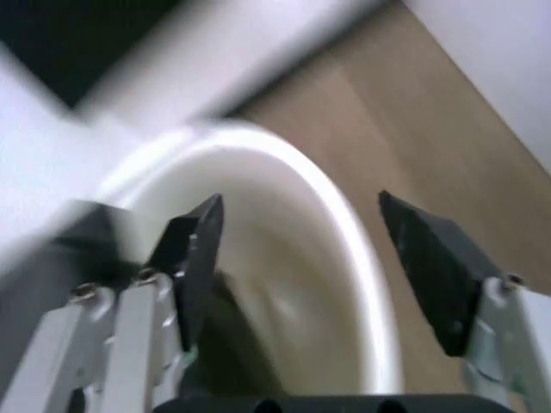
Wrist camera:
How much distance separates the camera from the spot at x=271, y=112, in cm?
about 47.1 cm

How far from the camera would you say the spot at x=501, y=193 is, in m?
about 0.360 m

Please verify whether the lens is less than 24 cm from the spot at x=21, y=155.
no

